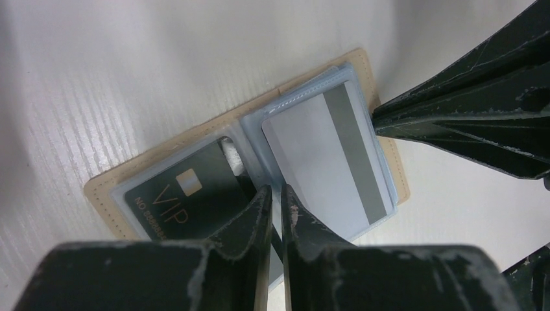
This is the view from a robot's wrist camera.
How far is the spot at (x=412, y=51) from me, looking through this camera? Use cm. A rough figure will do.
17cm
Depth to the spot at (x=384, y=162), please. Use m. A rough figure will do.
0.17m
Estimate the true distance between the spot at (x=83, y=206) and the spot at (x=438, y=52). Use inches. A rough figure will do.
9in
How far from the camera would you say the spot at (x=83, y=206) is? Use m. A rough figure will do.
0.12m
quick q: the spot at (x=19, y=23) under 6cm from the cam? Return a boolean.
False
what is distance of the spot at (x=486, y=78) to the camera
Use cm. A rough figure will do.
11cm
